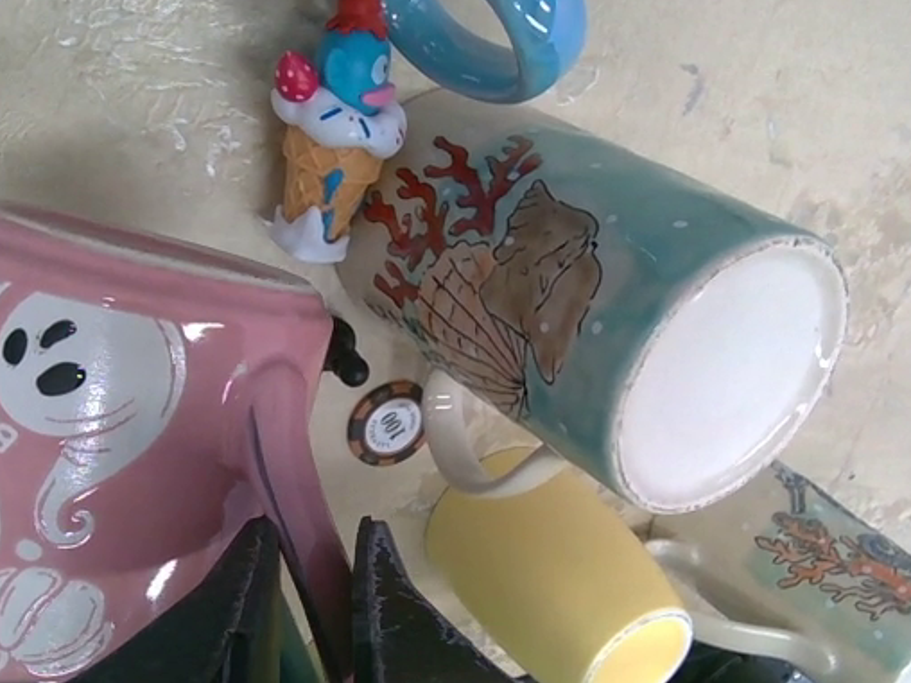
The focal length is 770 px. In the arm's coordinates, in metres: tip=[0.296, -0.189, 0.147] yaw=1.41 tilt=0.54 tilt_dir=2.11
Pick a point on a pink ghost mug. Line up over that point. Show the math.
Pink ghost mug: pixel (119, 350)
Where the gripper would land: (165, 294)
Gap right in the image ≈ -0.030 m
Gap up in the image ≈ 0.036 m, ignoring height (the point only appears below the landing spot because of the viewpoint)
Image right, in the arm's axes = (cos(yaw), sin(yaw)) = (cos(1.41), sin(1.41)) = (0.160, 0.987)
Image up, in the arm's axes = (-sin(yaw), cos(yaw)) = (-0.987, 0.160)
Move = gap right · image right + gap up · image up = -0.030 · (0.160, 0.987) + 0.036 · (-0.987, 0.160) = (-0.040, -0.024) m
New position = tip + move = (0.296, -0.189) + (-0.040, -0.024) = (0.256, -0.213) m
Distance to move = √((-0.040)² + (-0.024)²) = 0.047 m
Lined up before the move (within 0.02 m)? 0.047 ≥ 0.02, so no
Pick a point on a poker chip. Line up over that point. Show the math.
Poker chip: pixel (384, 431)
Where the gripper would land: (165, 294)
Gap right in the image ≈ 0.083 m
Gap up in the image ≈ -0.074 m
Image right, in the arm's axes = (cos(yaw), sin(yaw)) = (cos(1.41), sin(1.41)) = (0.160, 0.987)
Image up, in the arm's axes = (-sin(yaw), cos(yaw)) = (-0.987, 0.160)
Move = gap right · image right + gap up · image up = 0.083 · (0.160, 0.987) + (-0.074) · (-0.987, 0.160) = (0.086, 0.070) m
New position = tip + move = (0.296, -0.189) + (0.086, 0.070) = (0.382, -0.119) m
Distance to move = √(0.086² + 0.070²) = 0.111 m
Lined up before the move (within 0.02 m)? 0.111 ≥ 0.02, so no
